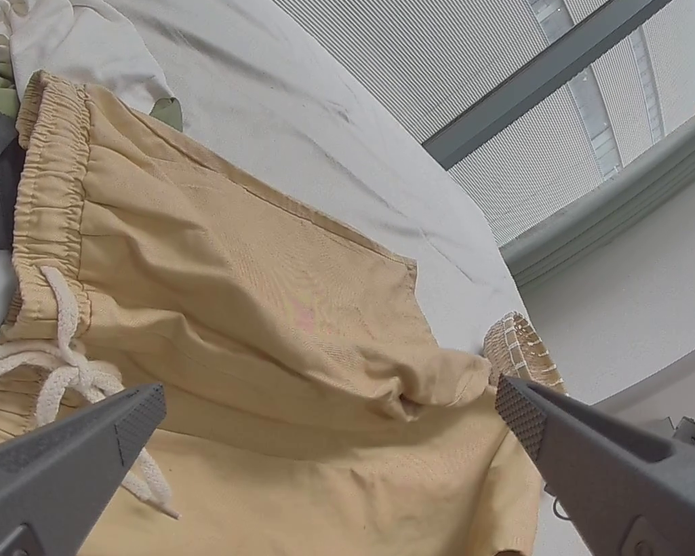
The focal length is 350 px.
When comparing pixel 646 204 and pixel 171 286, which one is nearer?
pixel 171 286

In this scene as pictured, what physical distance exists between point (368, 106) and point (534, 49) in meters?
0.86

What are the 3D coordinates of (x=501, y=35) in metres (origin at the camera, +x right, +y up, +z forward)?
(0.607, 0.889, 1.071)

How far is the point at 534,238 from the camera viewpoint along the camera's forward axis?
1690 mm

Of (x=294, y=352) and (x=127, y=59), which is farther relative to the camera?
(x=127, y=59)

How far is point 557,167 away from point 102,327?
1820mm

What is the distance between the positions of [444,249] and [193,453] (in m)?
0.64

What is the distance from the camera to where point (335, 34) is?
1.00 m

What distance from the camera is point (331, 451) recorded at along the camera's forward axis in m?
0.24

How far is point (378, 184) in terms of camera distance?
1.928 feet

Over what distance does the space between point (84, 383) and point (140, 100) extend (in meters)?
0.21

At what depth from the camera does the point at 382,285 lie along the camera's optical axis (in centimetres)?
42.9

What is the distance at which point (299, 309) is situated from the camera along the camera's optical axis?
0.30 m

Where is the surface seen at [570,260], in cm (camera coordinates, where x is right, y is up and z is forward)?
(127.0, 5.8, 183.0)

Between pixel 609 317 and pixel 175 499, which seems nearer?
pixel 175 499

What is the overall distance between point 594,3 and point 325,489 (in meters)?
1.74

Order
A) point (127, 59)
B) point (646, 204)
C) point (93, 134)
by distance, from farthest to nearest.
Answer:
point (646, 204)
point (127, 59)
point (93, 134)

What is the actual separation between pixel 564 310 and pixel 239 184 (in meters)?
2.05

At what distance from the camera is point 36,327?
4.29 inches

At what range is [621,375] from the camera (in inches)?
61.59

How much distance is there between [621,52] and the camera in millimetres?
1041

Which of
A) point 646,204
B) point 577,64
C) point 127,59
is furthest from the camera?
point 646,204

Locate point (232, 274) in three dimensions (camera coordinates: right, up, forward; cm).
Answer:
(-5.4, 0.0, 16.1)
